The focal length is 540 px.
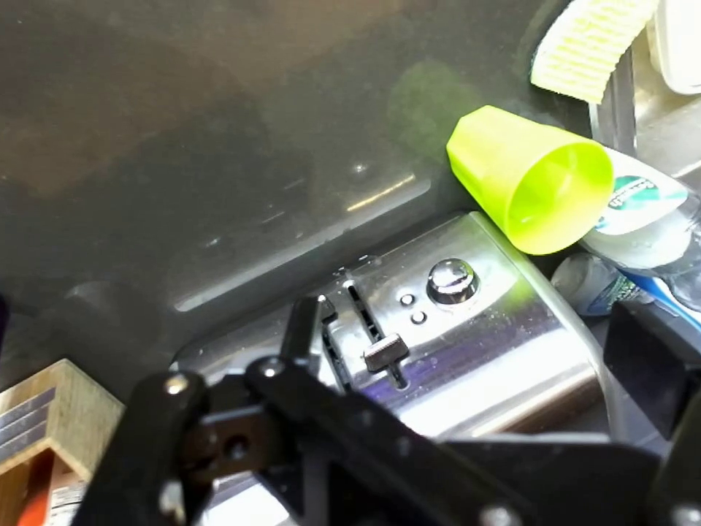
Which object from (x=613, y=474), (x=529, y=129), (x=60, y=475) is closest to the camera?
(x=613, y=474)

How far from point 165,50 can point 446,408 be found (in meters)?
0.293

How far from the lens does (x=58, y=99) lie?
0.350m

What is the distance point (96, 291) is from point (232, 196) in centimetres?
12.9

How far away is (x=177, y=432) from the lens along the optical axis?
9.4 cm

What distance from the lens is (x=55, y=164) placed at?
0.370m

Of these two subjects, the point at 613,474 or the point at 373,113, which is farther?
the point at 373,113

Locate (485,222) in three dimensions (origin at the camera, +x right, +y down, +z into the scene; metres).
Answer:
(0.108, -0.032, 0.426)

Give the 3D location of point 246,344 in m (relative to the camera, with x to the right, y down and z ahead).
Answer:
(-0.080, 0.063, 0.414)

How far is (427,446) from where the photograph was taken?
0.279ft

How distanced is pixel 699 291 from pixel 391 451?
0.348 m

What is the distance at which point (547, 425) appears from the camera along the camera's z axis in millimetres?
340

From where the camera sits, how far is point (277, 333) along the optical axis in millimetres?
408

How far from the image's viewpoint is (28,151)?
0.361 meters

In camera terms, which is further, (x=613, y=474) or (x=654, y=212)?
(x=654, y=212)

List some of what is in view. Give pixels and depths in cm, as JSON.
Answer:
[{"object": "round knob", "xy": [452, 281], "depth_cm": 37.8}]

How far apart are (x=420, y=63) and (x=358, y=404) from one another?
14.28 inches

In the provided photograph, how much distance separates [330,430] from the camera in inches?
3.48
